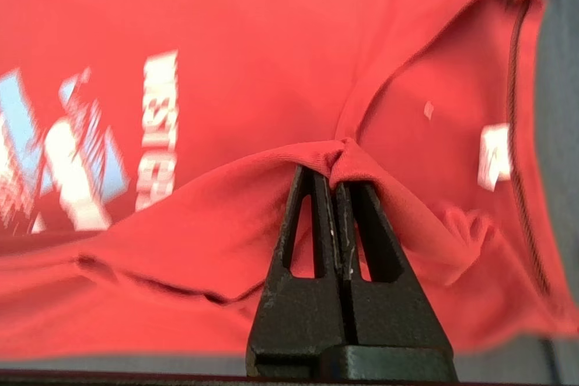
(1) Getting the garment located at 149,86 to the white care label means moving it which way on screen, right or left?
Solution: Right
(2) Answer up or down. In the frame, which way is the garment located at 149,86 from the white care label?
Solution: Up
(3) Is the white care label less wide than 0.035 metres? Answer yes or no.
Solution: Yes
